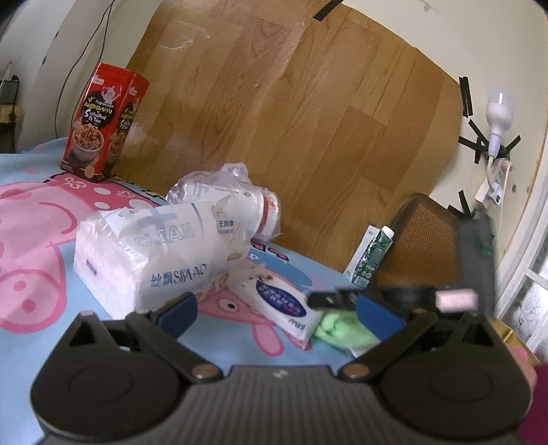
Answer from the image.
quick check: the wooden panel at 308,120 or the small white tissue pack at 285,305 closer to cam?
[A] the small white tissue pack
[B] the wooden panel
[A]
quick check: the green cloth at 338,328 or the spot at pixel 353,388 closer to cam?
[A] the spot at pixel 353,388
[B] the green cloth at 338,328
[A]
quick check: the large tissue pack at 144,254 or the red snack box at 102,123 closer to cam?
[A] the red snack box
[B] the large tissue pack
[B]
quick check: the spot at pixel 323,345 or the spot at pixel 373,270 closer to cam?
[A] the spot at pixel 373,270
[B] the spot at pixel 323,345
[B]
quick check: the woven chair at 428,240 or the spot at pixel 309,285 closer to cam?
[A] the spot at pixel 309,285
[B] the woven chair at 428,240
[A]
